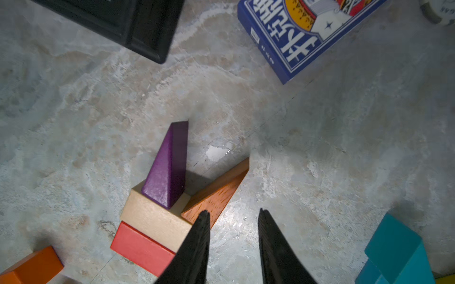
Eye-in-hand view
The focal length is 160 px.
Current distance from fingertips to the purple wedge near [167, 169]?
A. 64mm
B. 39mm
A
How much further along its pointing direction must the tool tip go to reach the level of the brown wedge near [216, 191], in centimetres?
3.0cm
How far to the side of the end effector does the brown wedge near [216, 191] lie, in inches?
left by 0.5in
